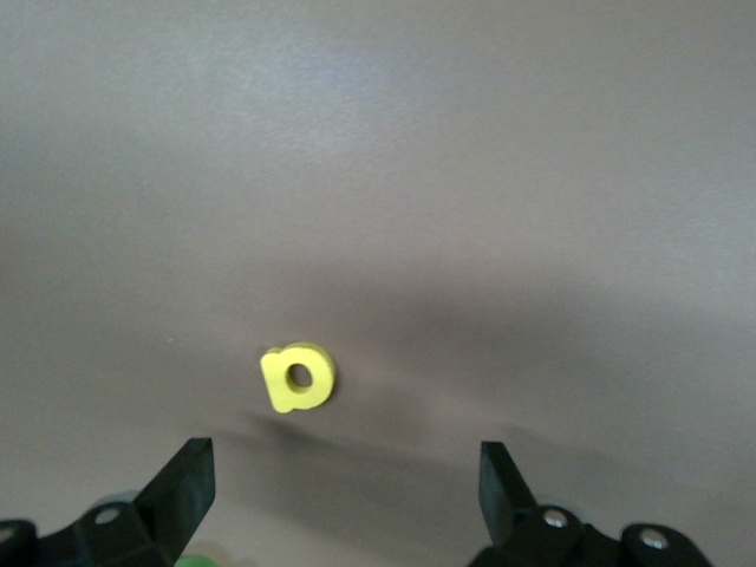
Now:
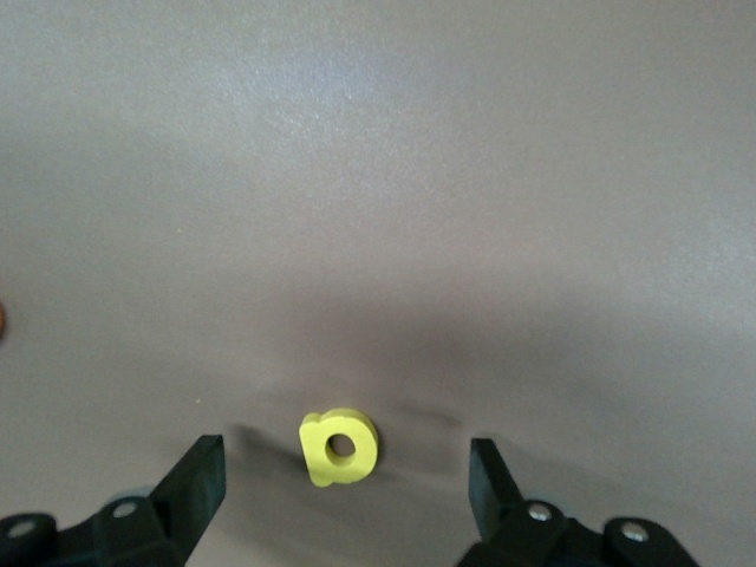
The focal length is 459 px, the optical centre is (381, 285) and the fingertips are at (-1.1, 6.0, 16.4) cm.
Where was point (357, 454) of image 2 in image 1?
[314, 382]
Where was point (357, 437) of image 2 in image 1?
[314, 367]
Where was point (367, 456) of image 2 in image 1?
[323, 384]
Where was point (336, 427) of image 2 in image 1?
[294, 357]
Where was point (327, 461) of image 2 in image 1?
[287, 389]
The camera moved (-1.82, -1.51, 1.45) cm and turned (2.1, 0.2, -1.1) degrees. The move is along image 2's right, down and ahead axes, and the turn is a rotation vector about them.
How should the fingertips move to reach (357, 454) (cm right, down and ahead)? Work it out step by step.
Match in image 1: (314, 382)
Lens distortion: small
With the camera's turn undone = (314, 382) rotated by (-2.1, -0.2, 1.1) degrees = (310, 398)
Parallax in y = 398 - 454 = -56 px
Pixels from centre = 398 - 285 = 113 px
Depth = (focal length * move down - pixels from centre * move ahead) / parallax = (459 * (-1.51) - 113 * 1.45) / (-56) = (-693.09 - 163.85) / (-56) = -856.94 / (-56) = 15.3 cm
Right of the camera = (x - centre x) * depth / focal length = (357 - 381) * 15.3 / 459 = -0.8 cm
Down from the camera = (y - centre y) * depth / focal length = (454 - 285) * 15.3 / 459 = 5.6 cm
From the fingertips = (right, down, depth) - fingertips = (-0.8, 5.6, 15.3) - (-1.1, 6.0, 16.4) = (0.3, -0.4, -1.1) cm
Between the fingers? yes
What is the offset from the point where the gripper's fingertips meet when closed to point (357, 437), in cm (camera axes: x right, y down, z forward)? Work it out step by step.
Match in image 1: (314, 367)
Lens distortion: small
With the camera's turn undone = (314, 367) rotated by (-2.1, -0.2, 1.1) degrees = (310, 383)
Parallax in y = 383 - 437 = -54 px
Pixels from centre = 383 - 285 = 98 px
Depth = (focal length * move down - pixels from centre * move ahead) / parallax = (459 * (-1.51) - 98 * 1.45) / (-54) = (-693.09 - 142.1) / (-54) = -835.19 / (-54) = 15.5 cm
Right of the camera = (x - centre x) * depth / focal length = (357 - 381) * 15.5 / 459 = -0.8 cm
Down from the camera = (y - centre y) * depth / focal length = (437 - 285) * 15.5 / 459 = 5.1 cm
From the fingertips = (right, down, depth) - fingertips = (-0.8, 5.1, 15.5) - (-1.1, 6.0, 16.4) = (0.3, -0.9, -0.9) cm
Between the fingers? yes
